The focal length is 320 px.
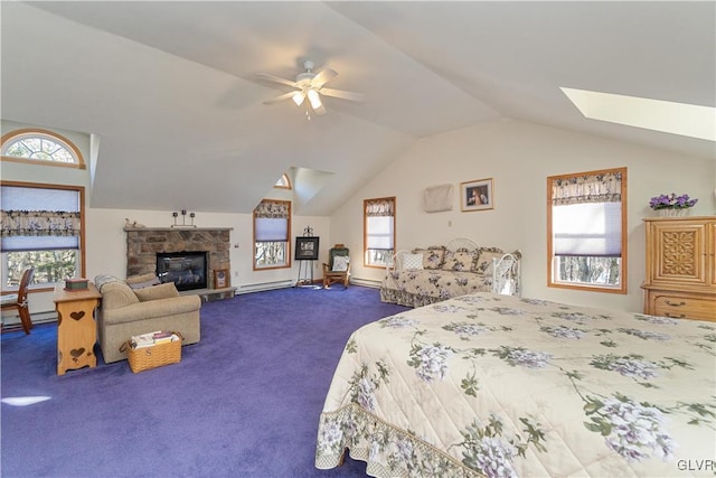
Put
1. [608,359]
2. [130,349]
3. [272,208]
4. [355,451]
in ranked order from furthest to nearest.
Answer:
[272,208]
[130,349]
[355,451]
[608,359]

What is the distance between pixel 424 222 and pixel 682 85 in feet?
14.5

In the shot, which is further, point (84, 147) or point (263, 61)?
point (84, 147)

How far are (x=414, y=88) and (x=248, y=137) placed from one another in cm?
251

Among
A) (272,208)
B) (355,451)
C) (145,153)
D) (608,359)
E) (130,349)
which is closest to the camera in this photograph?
(608,359)

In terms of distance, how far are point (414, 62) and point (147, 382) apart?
12.7ft

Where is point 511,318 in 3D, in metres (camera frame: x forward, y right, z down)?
(1.86, 0.90, 0.46)

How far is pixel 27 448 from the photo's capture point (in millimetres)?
1898

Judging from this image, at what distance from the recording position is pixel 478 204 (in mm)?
5562

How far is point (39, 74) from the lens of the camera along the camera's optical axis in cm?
303

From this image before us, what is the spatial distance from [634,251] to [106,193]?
290 inches

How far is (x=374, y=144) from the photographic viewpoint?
6.02 metres

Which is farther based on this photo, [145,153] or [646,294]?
[145,153]

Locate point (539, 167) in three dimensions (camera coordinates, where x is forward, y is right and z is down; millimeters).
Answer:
(4832, 2747, -1082)

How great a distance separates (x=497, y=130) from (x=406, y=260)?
108 inches

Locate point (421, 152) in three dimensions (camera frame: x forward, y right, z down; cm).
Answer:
(639, 126, -172)

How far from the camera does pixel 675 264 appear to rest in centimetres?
329

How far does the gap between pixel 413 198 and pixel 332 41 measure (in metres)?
4.02

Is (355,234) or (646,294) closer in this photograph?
(646,294)

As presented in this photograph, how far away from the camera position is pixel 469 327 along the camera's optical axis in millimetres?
1690

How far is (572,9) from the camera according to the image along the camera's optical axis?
1656 mm

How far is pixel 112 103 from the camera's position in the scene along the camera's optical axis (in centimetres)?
356

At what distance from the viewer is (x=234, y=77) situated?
3.68 m
